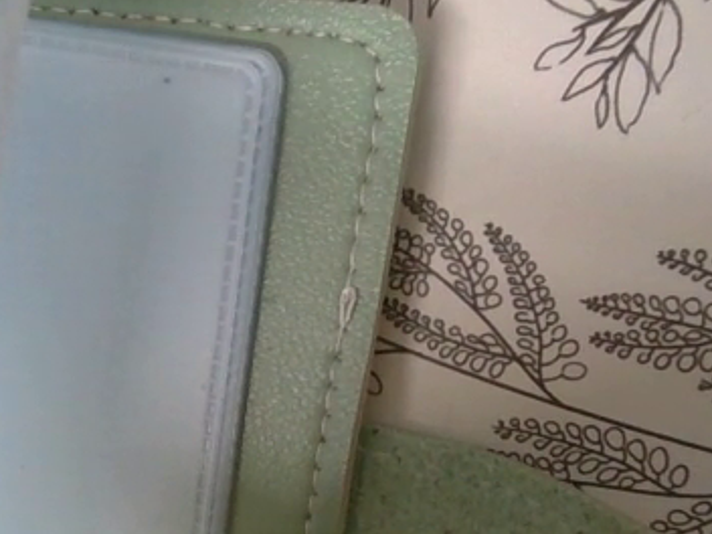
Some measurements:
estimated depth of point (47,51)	84 millimeters.
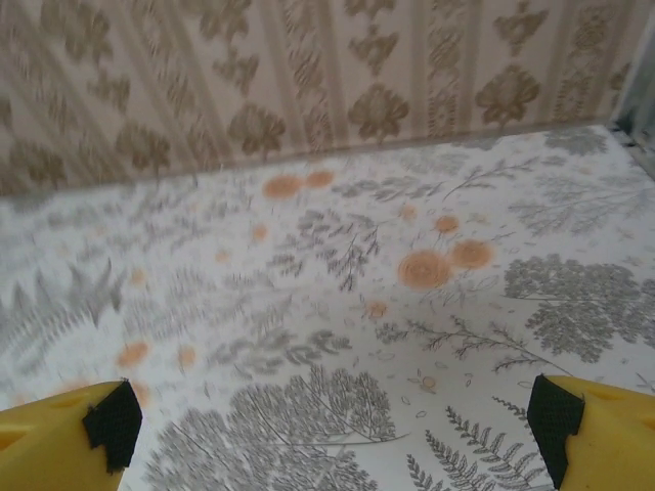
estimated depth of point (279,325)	304 millimeters.
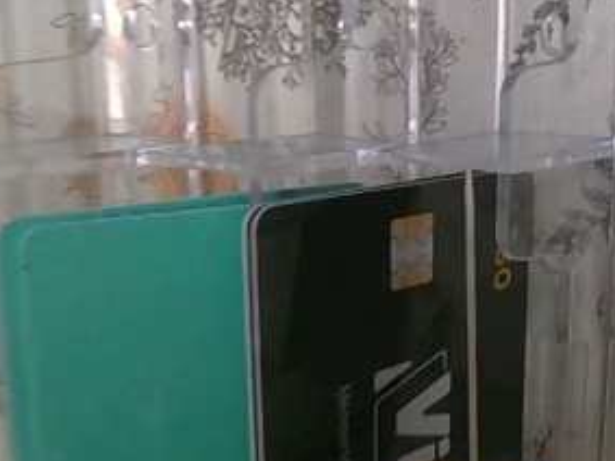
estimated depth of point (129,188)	212 millimeters.
